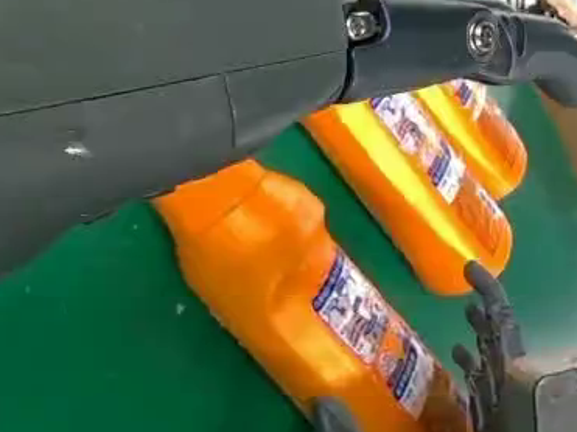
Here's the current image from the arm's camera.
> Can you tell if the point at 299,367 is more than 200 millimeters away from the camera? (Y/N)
Y
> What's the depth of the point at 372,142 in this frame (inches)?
16.8 inches
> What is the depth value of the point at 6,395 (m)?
0.285 meters
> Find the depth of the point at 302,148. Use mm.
458 millimeters
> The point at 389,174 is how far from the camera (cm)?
43.4 centimeters
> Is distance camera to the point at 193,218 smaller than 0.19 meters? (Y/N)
N
